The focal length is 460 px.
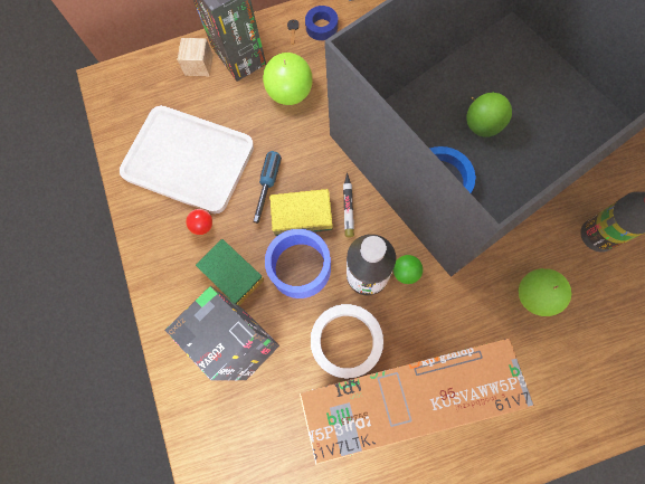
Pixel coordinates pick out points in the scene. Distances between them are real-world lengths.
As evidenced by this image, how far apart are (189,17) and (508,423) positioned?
98.2 centimetres

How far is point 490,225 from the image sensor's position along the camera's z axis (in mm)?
484

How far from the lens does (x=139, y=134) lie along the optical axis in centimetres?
76.6

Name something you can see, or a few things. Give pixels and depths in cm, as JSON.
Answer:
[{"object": "box", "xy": [230, 26], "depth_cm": 69.3}, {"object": "ball", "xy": [408, 269], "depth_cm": 64.9}, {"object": "cube", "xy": [195, 56], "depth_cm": 76.8}, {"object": "tray", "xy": [187, 159], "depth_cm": 75.9}]

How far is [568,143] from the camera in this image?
29.02 inches

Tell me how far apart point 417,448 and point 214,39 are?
69.9cm

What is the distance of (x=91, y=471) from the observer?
1.187 metres

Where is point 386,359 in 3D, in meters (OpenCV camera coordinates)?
(0.091, 0.168, 0.656)

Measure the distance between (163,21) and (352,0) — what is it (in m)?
0.420

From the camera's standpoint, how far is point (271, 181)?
72.2 cm

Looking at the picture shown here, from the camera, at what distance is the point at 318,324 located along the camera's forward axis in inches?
25.61

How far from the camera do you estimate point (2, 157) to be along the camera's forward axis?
1.471 m

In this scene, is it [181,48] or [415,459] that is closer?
[415,459]

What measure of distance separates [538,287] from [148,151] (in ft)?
2.083

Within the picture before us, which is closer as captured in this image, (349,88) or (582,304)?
(349,88)

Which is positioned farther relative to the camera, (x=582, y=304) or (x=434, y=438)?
(x=582, y=304)

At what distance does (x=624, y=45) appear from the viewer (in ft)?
2.227

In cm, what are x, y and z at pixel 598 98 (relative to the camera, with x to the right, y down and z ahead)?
(45.0, -23.3, 75.8)
